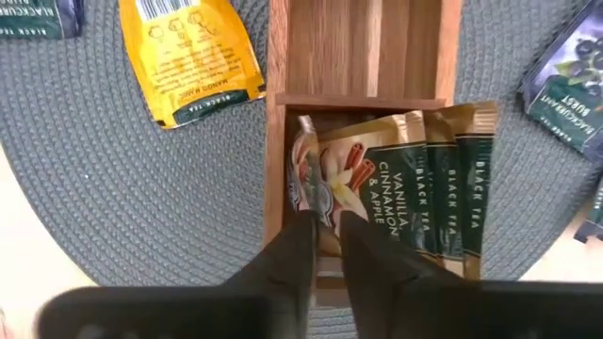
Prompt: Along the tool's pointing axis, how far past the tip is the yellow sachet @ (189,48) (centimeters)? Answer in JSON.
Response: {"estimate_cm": 7.3}

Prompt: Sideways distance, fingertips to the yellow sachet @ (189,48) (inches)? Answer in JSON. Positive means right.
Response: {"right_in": -2.6}

